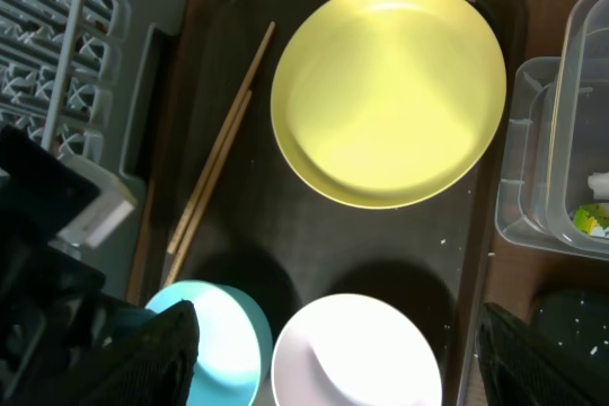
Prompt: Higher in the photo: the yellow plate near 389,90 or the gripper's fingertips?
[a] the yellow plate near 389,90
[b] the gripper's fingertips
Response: a

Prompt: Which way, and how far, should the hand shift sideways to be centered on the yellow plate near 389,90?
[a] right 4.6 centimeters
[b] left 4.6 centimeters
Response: a

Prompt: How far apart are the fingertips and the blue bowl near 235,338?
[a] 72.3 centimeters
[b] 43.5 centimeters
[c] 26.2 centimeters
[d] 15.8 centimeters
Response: c

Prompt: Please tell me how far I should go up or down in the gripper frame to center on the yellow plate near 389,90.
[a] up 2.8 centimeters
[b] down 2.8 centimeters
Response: a

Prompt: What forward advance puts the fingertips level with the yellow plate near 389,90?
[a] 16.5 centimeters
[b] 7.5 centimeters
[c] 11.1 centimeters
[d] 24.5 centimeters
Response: d

